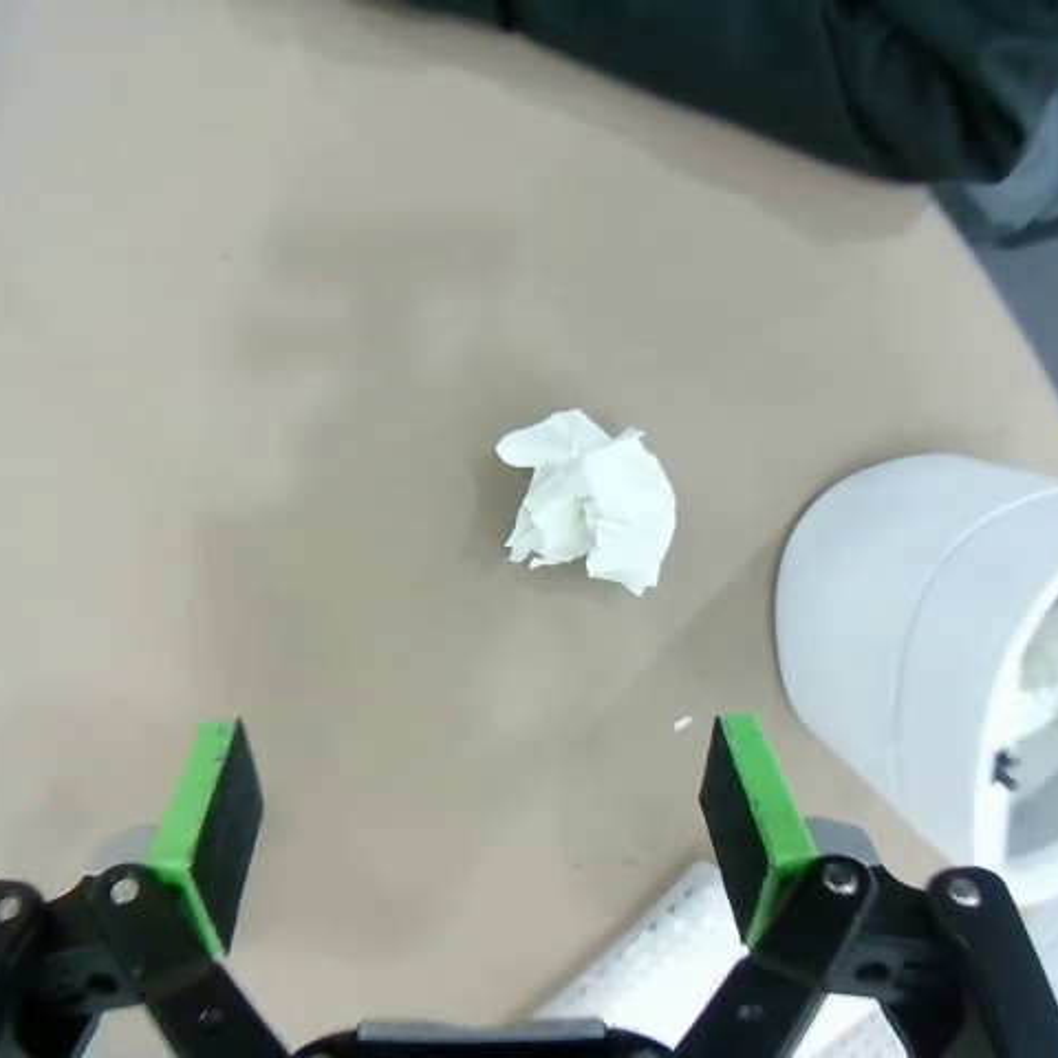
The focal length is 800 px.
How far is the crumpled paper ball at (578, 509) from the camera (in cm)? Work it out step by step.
True span ≈ 5.0 cm
Opposite edges: (565, 563), (600, 428)
Span in pixels = √((600 - 565)² + (563 - 428)²) = 139 px
Distance = focal length × true span / span in pixels = 800 × 5.0 / 139 = 28.8 cm
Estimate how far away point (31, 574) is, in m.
0.258
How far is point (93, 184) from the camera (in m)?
0.231
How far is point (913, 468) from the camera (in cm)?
29.6
